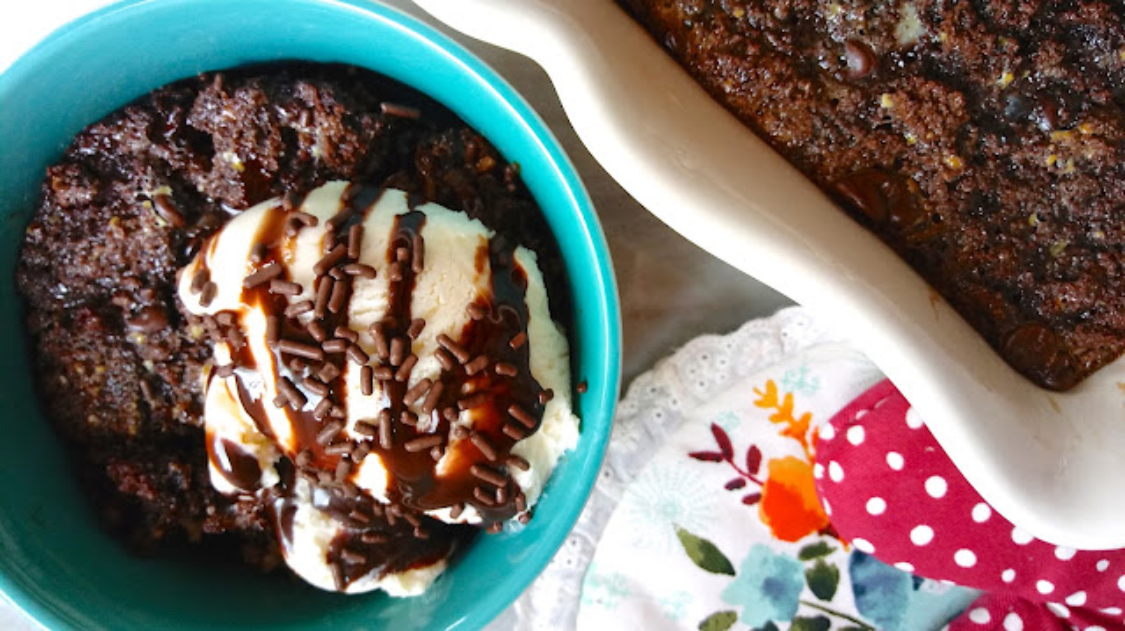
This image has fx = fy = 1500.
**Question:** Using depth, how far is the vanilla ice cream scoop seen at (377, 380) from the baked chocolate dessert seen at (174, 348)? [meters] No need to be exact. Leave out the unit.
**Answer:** 0.05

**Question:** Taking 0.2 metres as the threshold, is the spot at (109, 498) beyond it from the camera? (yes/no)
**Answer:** Yes.

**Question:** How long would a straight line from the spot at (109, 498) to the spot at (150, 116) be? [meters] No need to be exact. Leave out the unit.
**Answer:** 0.09

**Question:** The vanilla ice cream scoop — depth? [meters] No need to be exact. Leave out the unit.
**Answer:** 0.30

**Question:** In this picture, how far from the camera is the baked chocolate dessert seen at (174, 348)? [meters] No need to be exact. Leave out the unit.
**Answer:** 0.32

